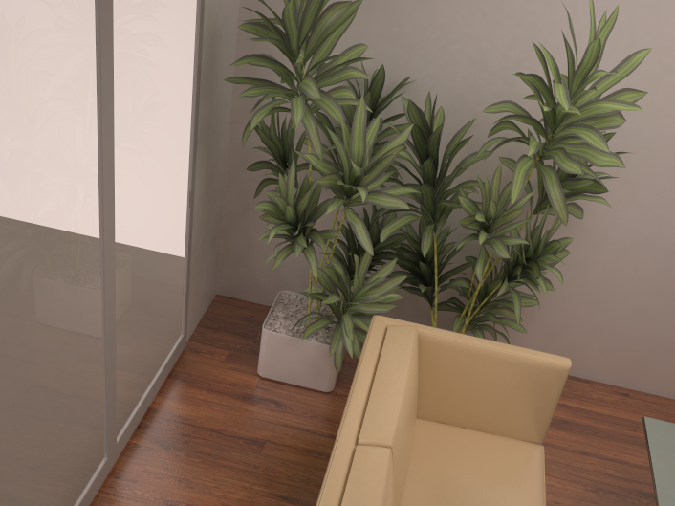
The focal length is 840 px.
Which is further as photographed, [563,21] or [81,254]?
[563,21]

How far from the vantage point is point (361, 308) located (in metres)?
4.14

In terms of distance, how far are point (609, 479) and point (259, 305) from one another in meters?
2.18

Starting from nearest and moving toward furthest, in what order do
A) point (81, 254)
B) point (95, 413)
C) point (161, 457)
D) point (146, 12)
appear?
point (81, 254) → point (146, 12) → point (95, 413) → point (161, 457)

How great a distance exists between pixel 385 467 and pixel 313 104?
1750 millimetres

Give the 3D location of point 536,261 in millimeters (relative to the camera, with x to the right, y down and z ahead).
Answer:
(894, 45, 3896)

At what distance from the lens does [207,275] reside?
4.82 meters

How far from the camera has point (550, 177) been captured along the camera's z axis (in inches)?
142

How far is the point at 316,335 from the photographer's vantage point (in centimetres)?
438

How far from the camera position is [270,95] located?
3.94 m

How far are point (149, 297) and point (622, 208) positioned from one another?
2.41m

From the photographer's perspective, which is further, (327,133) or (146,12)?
(327,133)

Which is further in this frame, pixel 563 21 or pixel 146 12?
pixel 563 21

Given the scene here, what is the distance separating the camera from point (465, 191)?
13.8ft

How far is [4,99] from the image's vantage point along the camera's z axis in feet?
7.24

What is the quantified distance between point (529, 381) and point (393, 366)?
67cm

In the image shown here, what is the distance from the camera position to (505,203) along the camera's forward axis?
3.70m

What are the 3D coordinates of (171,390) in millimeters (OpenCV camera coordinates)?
(-854, 704, 4256)

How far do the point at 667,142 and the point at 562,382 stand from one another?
1384 mm

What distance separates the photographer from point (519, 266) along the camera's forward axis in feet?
13.0

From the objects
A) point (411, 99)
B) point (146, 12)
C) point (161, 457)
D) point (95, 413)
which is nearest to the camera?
point (146, 12)

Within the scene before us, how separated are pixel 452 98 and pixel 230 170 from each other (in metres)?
1.25

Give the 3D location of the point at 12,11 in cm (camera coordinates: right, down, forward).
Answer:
(-82, -61, 218)
